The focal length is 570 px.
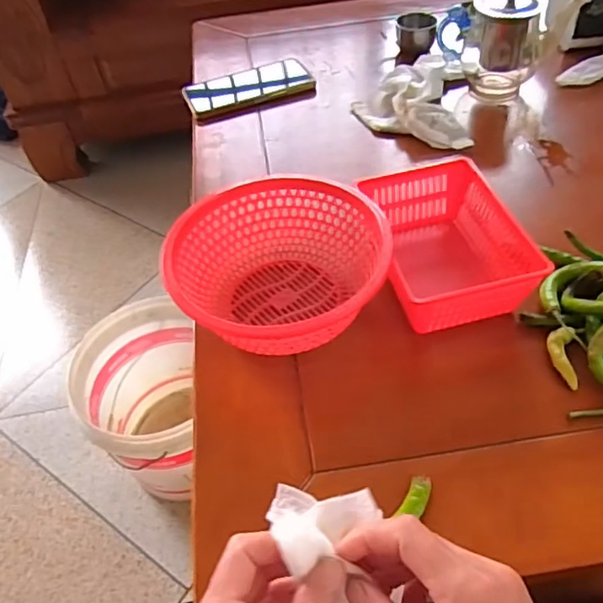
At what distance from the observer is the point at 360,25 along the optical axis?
85.6 centimetres

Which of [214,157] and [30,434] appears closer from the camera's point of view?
[214,157]

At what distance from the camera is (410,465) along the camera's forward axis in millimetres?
396

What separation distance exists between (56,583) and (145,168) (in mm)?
1189

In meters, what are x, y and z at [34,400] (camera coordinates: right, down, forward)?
(-0.537, 0.199, 1.143)

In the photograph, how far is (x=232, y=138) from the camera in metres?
0.701

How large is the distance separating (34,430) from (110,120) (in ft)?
2.993

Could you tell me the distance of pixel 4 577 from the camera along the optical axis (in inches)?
35.51

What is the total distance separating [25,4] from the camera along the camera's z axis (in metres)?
1.371

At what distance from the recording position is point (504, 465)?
38.9cm

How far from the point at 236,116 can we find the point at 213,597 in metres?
0.601

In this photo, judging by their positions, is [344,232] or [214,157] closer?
[344,232]

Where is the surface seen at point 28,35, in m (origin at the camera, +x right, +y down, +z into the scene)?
(-0.693, -0.674, 1.444)

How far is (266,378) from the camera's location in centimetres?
45.8

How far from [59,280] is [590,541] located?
4.127ft

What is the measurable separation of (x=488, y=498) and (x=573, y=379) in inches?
4.62

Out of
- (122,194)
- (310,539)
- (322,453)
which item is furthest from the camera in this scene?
(122,194)

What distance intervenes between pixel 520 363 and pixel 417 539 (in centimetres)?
22.2

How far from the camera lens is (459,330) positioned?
0.473 meters

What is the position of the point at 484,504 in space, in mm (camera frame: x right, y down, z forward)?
(120, 134, 374)

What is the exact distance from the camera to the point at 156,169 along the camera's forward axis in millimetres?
1718

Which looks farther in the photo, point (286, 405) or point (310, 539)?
point (286, 405)

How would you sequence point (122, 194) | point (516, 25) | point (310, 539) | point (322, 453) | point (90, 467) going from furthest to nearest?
point (122, 194) → point (90, 467) → point (516, 25) → point (322, 453) → point (310, 539)
